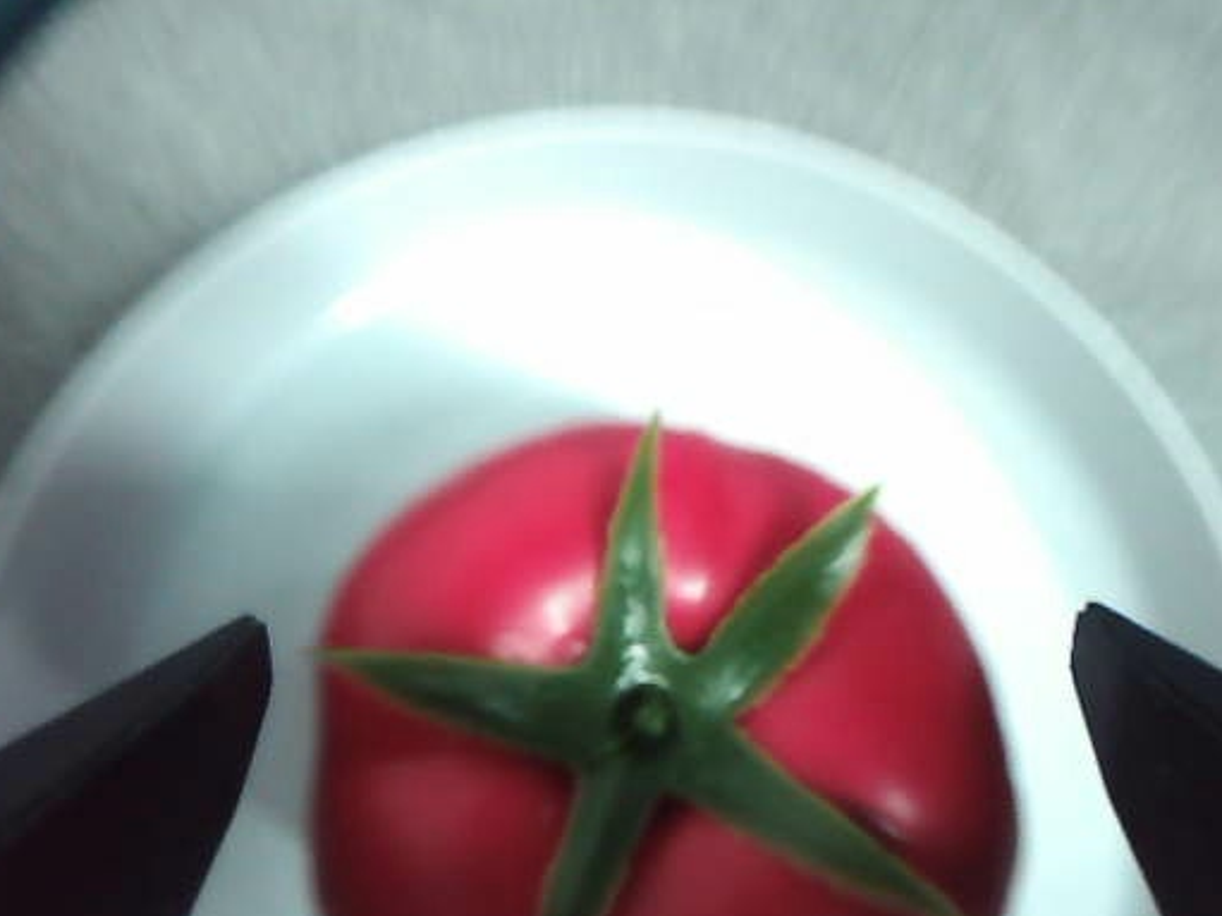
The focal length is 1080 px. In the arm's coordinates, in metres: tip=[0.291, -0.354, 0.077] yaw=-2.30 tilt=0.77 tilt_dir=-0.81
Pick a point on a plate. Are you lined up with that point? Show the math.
Plate: pixel (180, 426)
Spot straight below the gripper: (684, 639)
Gap right in the picture ≈ -0.072 m
Gap up in the picture ≈ 0.036 m
Picture right, in the arm's axes = (cos(yaw), sin(yaw)) = (cos(-2.30), sin(-2.30)) = (-0.666, -0.746)
Picture up, in the arm's axes = (-sin(yaw), cos(yaw)) = (0.746, -0.666)
Move = gap right × picture right + gap up × picture up = -0.072 × (-0.666, -0.746) + 0.036 × (0.746, -0.666) = (0.075, 0.030) m
New position = tip + move = (0.291, -0.354) + (0.075, 0.030) = (0.366, -0.324) m
Length of the move = √(0.075² + 0.030²) = 0.081 m
Lined up (within 0.02 m)? 0.081 ≥ 0.02, so no
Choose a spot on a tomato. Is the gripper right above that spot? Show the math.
Tomato: pixel (658, 737)
Spot straight below the gripper: (684, 639)
Gap right in the picture ≈ -0.004 m
Gap up in the picture ≈ -0.013 m
Picture right, in the arm's axes = (cos(yaw), sin(yaw)) = (cos(-2.30), sin(-2.30)) = (-0.666, -0.746)
Picture up, in the arm's axes = (-sin(yaw), cos(yaw)) = (0.746, -0.666)
Move = gap right × picture right + gap up × picture up = -0.004 × (-0.666, -0.746) + (-0.013) × (0.746, -0.666) = (-0.007, 0.012) m
New position = tip + move = (0.291, -0.354) + (-0.007, 0.012) = (0.284, -0.342) m
Length of the move = √((-0.007)² + 0.012²) = 0.014 m
Lined up (within 0.02 m)? 0.014 < 0.02, so yes
